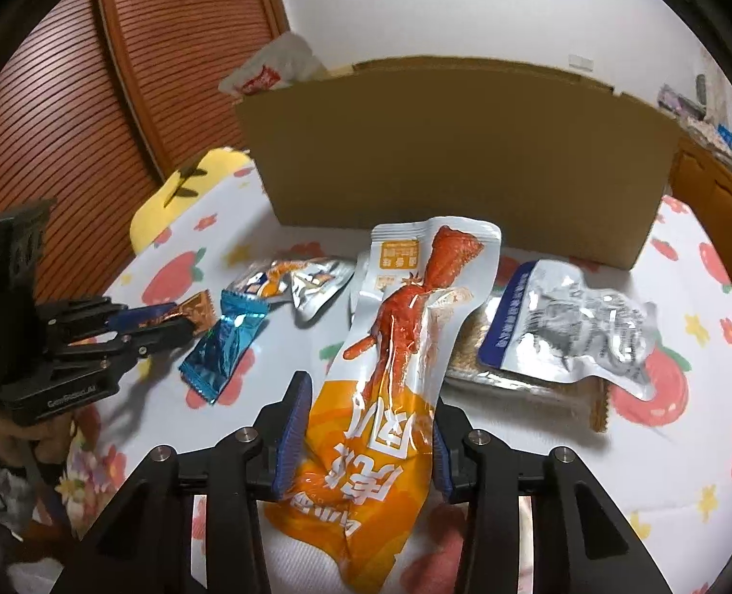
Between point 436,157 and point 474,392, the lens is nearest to point 474,392.
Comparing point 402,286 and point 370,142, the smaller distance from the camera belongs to point 402,286.
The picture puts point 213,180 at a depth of 59.0 cm.
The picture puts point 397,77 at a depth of 12.8 cm.
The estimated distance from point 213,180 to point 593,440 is 75.9 cm.
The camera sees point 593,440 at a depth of 9.6 cm.
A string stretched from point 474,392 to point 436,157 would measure 13.4 cm.
